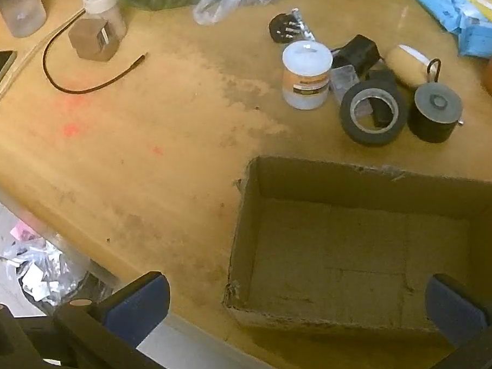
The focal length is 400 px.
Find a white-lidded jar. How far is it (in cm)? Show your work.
Position in the image: (306, 61)
Endpoints: (307, 41), (307, 109)
Size in the image = 109 - 41 = 68 px
True size ≈ 7.6 cm
Distance = focal length × true size / size in the image = 400 × 7.6 / 68 = 44.7 cm
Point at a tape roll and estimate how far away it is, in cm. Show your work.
Position in the image: (366, 134)
Endpoints: (340, 112), (408, 112)
Size in the image = 408 - 340 = 68 px
True size ≈ 7.4 cm
Distance = focal length × true size / size in the image = 400 × 7.4 / 68 = 43.5 cm
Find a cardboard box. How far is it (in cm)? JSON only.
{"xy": [336, 247], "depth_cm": 37.2}
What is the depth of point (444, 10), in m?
0.55
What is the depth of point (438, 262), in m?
0.37
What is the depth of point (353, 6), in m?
0.56
